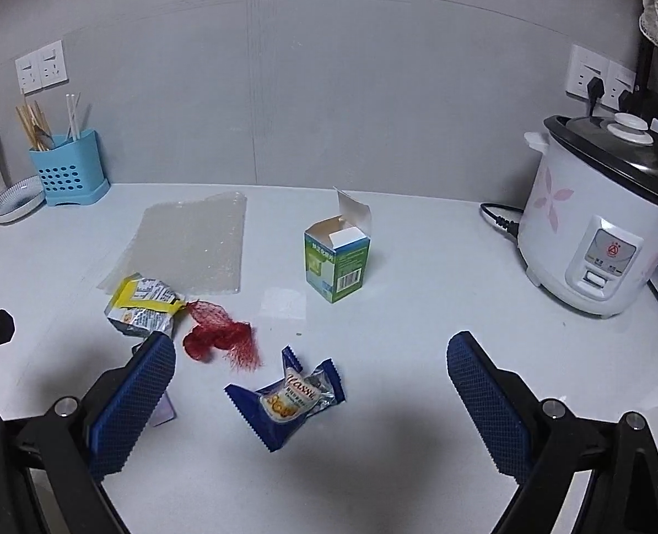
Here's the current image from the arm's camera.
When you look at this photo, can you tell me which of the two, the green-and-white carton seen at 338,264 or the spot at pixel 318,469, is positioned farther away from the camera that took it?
The green-and-white carton seen at 338,264 lies farther out.
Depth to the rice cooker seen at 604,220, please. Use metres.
0.279 m.
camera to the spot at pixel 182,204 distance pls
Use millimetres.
That's 533 mm.
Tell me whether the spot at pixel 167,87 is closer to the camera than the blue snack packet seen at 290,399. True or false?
False
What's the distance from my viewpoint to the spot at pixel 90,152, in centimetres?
Roughly 49.3 cm.
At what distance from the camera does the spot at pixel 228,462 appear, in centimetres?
24.4 cm or so.
